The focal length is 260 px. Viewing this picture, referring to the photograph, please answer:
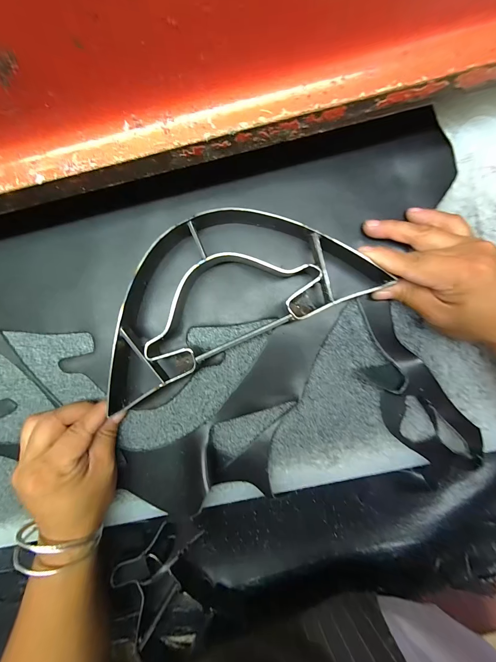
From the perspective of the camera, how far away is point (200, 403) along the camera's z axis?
26.2 cm

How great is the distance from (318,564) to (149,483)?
0.696 ft

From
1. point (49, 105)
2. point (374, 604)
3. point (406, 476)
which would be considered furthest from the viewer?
point (406, 476)

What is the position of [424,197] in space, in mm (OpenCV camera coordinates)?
(167, -126, 246)

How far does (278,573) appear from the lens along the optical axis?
0.294 m

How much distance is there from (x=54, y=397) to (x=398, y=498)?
0.390 meters

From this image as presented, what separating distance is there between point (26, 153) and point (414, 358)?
0.347m

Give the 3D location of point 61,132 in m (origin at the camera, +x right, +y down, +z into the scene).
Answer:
(-0.124, -0.132, 0.174)

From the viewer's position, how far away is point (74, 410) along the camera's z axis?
23.1 centimetres

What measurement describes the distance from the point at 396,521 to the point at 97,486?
317mm

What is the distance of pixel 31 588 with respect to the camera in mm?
210

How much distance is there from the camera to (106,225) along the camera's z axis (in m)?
0.252

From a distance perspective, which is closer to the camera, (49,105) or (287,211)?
(49,105)

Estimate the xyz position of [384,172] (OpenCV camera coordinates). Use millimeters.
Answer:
(127, -146, 241)

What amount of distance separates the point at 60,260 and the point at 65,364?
10.1cm

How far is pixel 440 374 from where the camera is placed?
0.843 feet

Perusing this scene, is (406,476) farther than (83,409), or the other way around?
(406,476)

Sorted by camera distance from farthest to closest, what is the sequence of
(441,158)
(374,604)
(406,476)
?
1. (406,476)
2. (441,158)
3. (374,604)

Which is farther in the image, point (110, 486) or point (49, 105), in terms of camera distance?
point (110, 486)

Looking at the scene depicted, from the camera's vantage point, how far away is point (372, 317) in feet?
0.826

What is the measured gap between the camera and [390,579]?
11.18 inches

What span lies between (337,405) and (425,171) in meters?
0.236

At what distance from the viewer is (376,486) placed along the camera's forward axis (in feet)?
0.971
